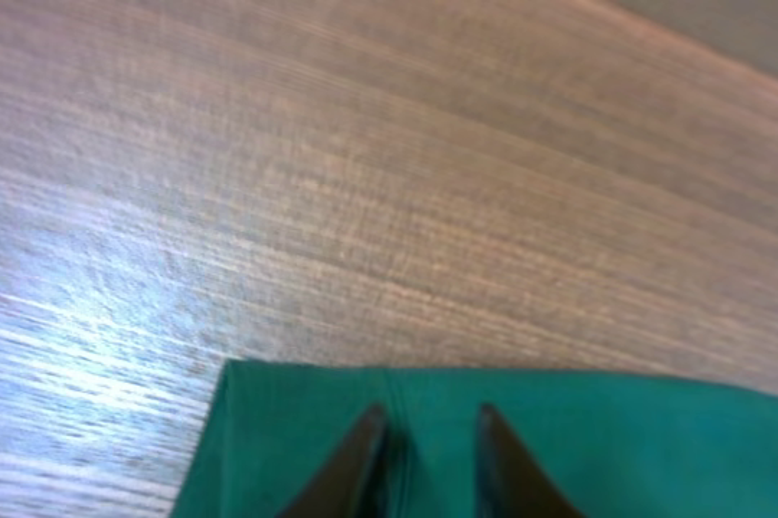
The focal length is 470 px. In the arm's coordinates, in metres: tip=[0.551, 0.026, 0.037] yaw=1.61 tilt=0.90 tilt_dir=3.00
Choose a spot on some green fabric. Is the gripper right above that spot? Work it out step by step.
Green fabric: pixel (654, 446)
Going straight down, the gripper lands at: (400, 436)
Offset right in the picture ≈ 0.081 m
Offset up in the picture ≈ -0.001 m
Picture right, in the arm's axes = (cos(yaw), sin(yaw)) = (cos(1.61), sin(1.61)) = (-0.039, 0.999)
Picture up, in the arm's axes = (-sin(yaw), cos(yaw)) = (-0.999, -0.039)
Move = offset right · picture right + offset up · picture up = 0.081 · (-0.039, 0.999) + (-0.001) · (-0.999, -0.039) = (-0.002, 0.081) m
Target = tip + move = (0.551, 0.026) + (-0.002, 0.081) = (0.549, 0.107) m
Length of the move = √((-0.002)² + 0.081²) = 0.081 m
Lined up (within 0.02 m)? 0.081 ≥ 0.02, so no
